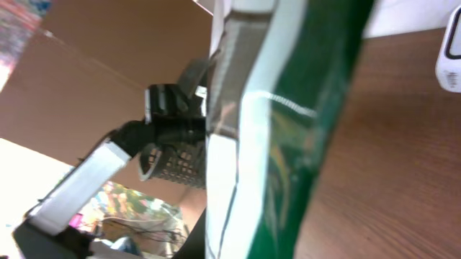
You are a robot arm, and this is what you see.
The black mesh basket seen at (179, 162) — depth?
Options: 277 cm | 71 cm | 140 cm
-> 71 cm
